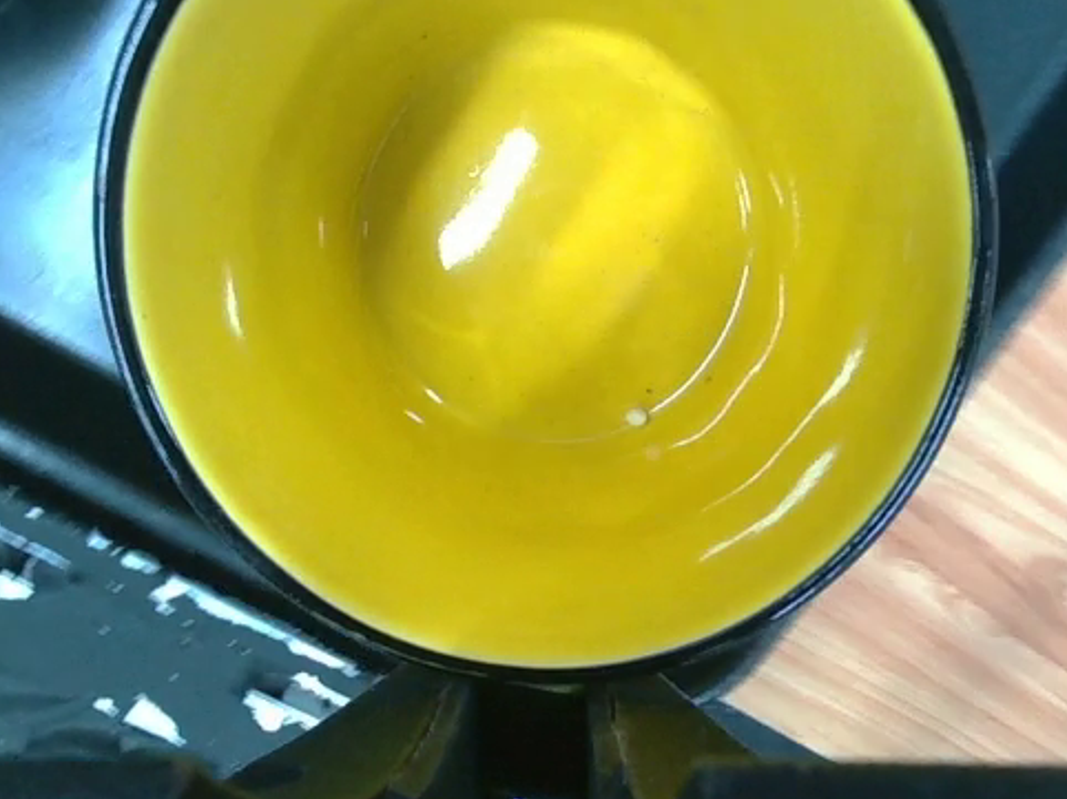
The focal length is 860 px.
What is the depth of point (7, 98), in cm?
15.6
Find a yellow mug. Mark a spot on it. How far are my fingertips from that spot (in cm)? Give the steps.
Where the fingertips would meet: at (540, 621), depth: about 14.9 cm
Yellow mug: at (547, 313), depth: about 13.1 cm
Forward = object depth - fingertip depth = 13.1 - 14.9 = -1.8 cm
Right of the fingertips: about 0.2 cm
Down from the fingertips: about -4.9 cm
Total distance = sqrt(forward^2 + right^2 + down^2) = sqrt((-1.8)^2 + 0.2^2 + (-4.9)^2) = 5.2 cm
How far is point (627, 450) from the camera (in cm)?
12.8
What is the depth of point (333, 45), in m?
0.099
